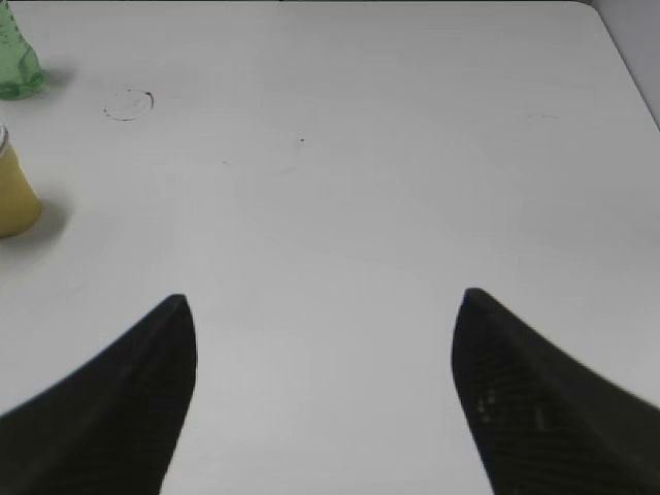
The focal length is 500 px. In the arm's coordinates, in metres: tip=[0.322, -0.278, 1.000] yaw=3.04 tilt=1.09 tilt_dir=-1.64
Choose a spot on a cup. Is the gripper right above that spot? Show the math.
Cup: at (12, 201)
Where the gripper would land: below the picture
Gap right in the picture ≈ -0.258 m
Gap up in the picture ≈ 0.217 m
Picture right, in the arm's axes = (cos(yaw), sin(yaw)) = (cos(3.04), sin(3.04)) = (-0.995, 0.101)
Picture up, in the arm's axes = (-sin(yaw), cos(yaw)) = (-0.101, -0.995)
Move = gap right × picture right + gap up × picture up = -0.258 × (-0.995, 0.101) + 0.217 × (-0.101, -0.995) = (0.235, -0.242) m
Goal = tip + move = (0.322, -0.278) + (0.235, -0.242) = (0.557, -0.520) m
Distance to move = √(0.235² + (-0.242)²) = 0.337 m
Lined up (within 0.02 m)? 0.337 ≥ 0.02, so no
